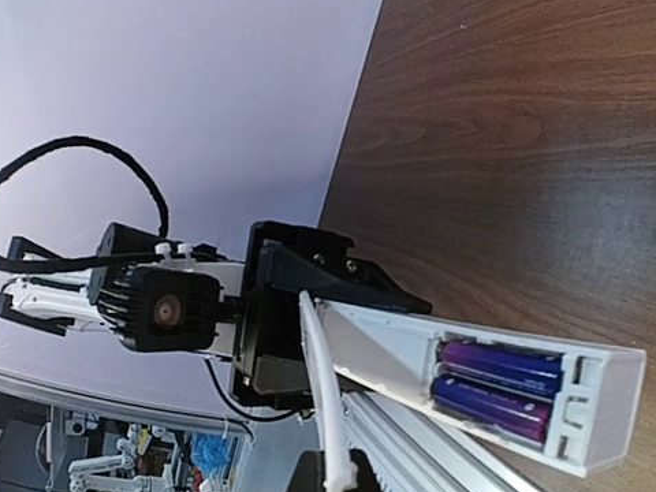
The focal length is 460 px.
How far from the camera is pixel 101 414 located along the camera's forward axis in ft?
2.40

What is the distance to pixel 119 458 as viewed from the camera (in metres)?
1.21

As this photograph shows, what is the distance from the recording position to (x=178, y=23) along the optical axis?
685 mm

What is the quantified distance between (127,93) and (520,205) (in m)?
0.61

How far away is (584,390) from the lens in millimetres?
88

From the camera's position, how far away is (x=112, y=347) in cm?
73.3

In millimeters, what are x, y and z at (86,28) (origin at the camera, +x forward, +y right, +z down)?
(631, -397, -353)

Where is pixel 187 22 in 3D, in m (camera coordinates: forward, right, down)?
(0.689, -0.235, -0.371)

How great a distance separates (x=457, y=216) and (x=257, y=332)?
0.29m

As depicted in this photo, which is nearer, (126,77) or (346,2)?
(126,77)

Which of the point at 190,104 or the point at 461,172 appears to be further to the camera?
the point at 190,104

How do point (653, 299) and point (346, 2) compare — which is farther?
point (346, 2)

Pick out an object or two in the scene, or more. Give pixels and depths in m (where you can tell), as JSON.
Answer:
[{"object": "thin white cover strip", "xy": [319, 397]}, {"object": "white remote control", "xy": [394, 349], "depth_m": 0.157}]

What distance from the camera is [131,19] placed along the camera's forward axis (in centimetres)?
65.5

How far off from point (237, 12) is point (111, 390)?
0.70 meters

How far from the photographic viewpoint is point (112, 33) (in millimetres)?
647

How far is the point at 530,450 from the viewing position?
9.8 cm

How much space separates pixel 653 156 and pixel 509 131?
160 mm
